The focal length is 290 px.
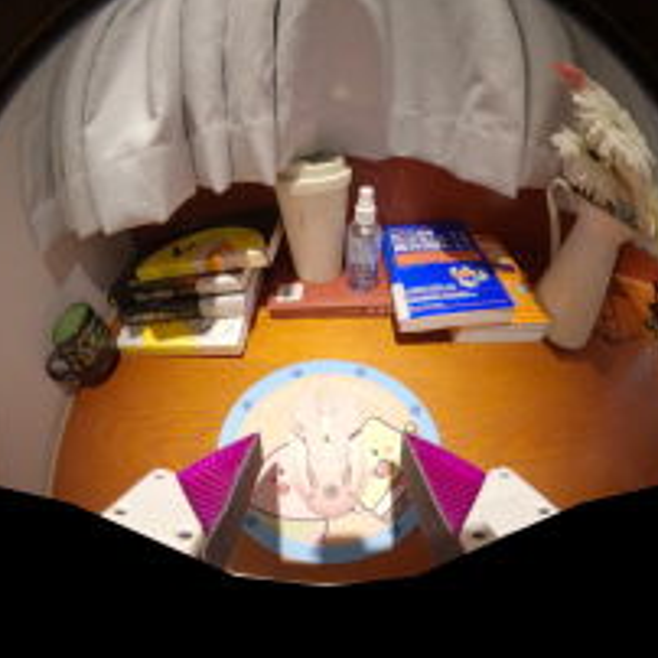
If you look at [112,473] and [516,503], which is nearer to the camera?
[516,503]

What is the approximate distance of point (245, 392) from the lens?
0.992 ft

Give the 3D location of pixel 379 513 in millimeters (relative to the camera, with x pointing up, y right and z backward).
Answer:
(-162, 45, -210)

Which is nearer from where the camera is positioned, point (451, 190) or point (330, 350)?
point (330, 350)

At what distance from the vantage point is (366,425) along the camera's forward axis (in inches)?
10.66

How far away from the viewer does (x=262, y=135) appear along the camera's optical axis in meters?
0.20

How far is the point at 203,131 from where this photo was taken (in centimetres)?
17.8

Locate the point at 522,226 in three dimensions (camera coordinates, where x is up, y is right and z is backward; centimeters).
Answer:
(19.1, 36.2, -41.4)

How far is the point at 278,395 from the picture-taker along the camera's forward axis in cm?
29.8

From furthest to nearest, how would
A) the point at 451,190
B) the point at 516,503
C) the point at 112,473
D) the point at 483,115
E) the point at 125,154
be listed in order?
the point at 451,190
the point at 112,473
the point at 483,115
the point at 125,154
the point at 516,503

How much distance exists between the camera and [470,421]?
0.863ft

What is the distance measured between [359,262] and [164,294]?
0.26m

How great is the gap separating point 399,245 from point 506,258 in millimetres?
186

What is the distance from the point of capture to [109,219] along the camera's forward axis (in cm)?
18.4

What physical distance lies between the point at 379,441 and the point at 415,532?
9.9cm

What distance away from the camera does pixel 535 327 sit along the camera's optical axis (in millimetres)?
306

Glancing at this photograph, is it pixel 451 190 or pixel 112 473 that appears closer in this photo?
pixel 112 473

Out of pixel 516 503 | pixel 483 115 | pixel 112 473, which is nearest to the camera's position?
pixel 516 503

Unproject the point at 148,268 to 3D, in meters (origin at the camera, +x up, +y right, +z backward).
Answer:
(0.085, -0.254, -0.336)

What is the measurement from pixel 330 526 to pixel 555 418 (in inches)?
11.06

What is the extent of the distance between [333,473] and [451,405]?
15.0 cm

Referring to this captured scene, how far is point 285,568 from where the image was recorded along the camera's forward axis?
0.580ft

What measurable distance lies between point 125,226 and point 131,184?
1.69 inches
